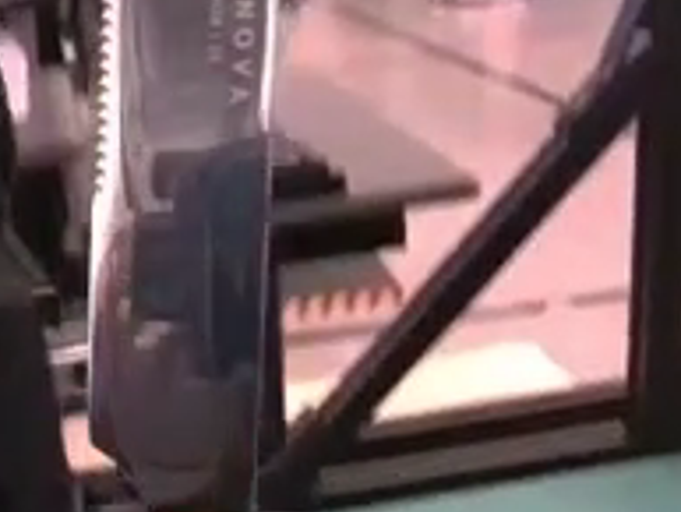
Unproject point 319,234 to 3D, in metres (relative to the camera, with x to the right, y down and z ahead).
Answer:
(-0.020, -0.016, 0.939)

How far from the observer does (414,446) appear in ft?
2.140

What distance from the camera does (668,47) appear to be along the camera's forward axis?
0.583m

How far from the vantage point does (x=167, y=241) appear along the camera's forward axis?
95mm

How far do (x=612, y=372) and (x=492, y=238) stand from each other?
16.7cm

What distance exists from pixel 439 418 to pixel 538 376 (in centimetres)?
8.6

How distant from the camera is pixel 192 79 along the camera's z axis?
0.094m

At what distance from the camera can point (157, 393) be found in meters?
0.096

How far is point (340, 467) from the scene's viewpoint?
0.630 meters

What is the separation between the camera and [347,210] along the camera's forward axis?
935 millimetres

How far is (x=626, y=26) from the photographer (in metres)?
0.589

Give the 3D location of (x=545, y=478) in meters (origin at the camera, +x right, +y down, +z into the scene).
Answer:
(0.105, 0.119, 0.634)

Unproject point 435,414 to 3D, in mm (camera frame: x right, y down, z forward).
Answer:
(52, 92, 677)

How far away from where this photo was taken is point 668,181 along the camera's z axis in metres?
0.603
